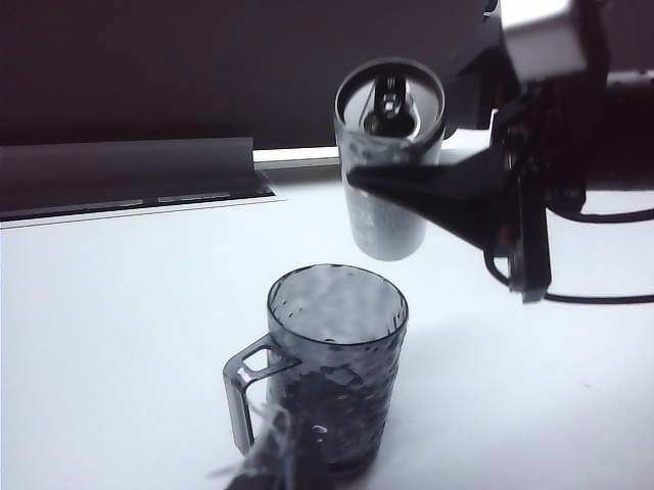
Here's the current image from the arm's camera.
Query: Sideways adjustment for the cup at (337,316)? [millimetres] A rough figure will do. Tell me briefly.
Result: Something like 9 mm right.
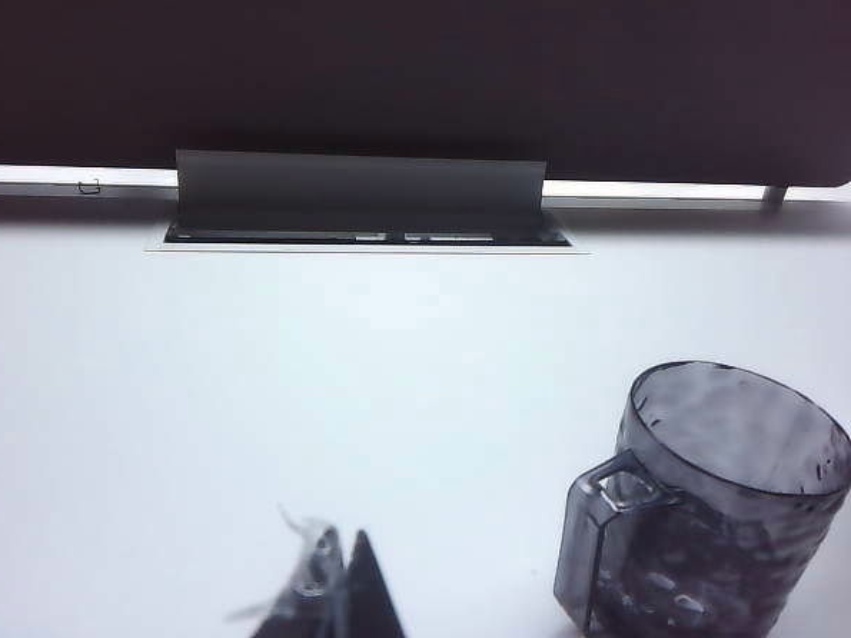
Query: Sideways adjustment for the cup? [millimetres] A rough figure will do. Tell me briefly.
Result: Something like 104 mm right.
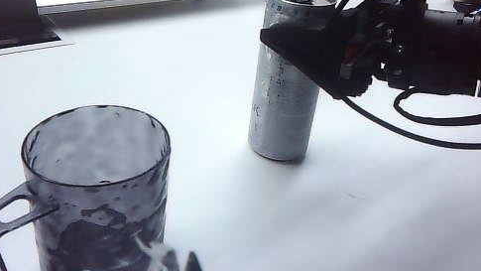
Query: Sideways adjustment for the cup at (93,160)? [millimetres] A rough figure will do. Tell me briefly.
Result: Something like 74 mm left.
